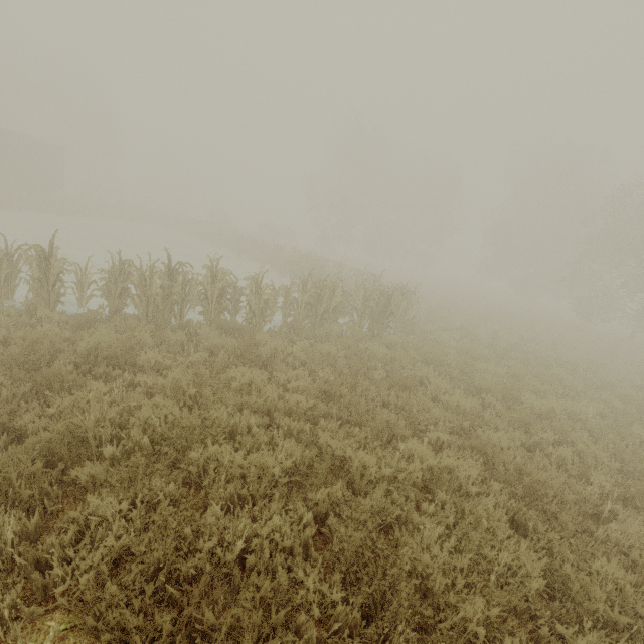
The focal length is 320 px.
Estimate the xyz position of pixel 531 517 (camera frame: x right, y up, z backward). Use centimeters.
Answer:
(255, -238, -391)

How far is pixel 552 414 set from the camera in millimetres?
7359

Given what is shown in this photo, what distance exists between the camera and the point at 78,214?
2817cm

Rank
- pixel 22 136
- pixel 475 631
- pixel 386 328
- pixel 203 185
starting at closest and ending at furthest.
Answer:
1. pixel 475 631
2. pixel 386 328
3. pixel 22 136
4. pixel 203 185

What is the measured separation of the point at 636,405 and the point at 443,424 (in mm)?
7853

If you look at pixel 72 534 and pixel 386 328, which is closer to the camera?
pixel 72 534

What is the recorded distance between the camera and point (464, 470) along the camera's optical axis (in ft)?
13.9

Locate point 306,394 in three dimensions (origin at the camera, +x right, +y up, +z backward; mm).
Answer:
(-268, -1252, -5527)

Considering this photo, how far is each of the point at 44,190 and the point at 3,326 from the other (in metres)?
32.3

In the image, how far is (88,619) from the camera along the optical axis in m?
2.02

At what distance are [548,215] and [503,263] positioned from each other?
8272 mm

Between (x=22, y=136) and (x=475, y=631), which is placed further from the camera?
(x=22, y=136)

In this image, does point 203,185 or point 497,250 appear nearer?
point 497,250

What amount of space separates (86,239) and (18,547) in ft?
76.2

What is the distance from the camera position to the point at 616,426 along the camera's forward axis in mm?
7750

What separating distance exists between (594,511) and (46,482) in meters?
6.52

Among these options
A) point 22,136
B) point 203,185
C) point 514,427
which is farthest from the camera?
point 203,185

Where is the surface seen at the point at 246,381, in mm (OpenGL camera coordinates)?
(-1245, -981, -5277)

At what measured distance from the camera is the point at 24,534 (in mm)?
2742

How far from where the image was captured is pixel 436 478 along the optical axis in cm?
439

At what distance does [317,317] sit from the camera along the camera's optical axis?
10.1 metres

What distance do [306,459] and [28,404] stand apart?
3.60 m
